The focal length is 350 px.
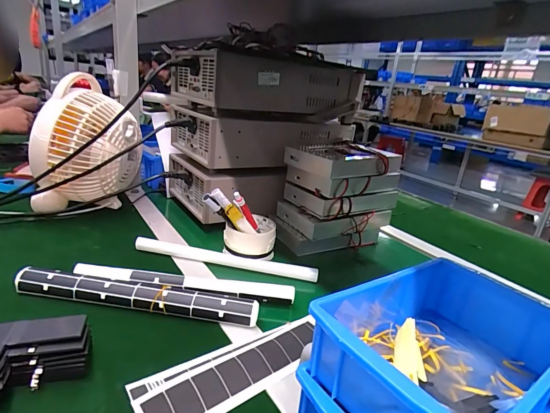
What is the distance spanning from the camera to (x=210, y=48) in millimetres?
593

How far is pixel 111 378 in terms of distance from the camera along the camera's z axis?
0.329 meters

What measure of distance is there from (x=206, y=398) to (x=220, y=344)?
7.3 cm

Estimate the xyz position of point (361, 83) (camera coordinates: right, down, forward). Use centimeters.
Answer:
(18.5, -26.4, 74.2)

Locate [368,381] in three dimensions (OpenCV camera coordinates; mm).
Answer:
(60, 113, 223)

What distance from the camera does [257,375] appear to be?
34.2 cm

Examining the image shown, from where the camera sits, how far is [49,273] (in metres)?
0.426

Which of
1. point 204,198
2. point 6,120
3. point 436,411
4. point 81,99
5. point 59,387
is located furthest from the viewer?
point 6,120

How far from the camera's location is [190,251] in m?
0.547

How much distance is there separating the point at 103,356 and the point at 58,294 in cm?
12.0

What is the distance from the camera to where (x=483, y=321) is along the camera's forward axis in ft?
1.133

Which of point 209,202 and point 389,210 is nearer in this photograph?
point 209,202

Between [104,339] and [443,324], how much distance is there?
1.194 feet

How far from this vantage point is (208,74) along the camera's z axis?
0.607 metres

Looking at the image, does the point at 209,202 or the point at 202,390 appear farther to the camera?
the point at 209,202

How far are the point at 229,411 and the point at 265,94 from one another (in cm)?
50.4

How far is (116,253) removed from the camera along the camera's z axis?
556 mm

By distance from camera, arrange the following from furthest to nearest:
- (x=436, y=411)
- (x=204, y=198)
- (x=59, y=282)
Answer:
(x=204, y=198) > (x=59, y=282) > (x=436, y=411)

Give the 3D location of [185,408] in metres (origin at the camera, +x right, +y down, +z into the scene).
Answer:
(-0.078, 0.175, 0.300)

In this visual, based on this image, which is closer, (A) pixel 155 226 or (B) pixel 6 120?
(A) pixel 155 226

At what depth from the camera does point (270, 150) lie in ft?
2.207

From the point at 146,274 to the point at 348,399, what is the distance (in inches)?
12.26

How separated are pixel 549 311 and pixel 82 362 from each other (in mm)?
421
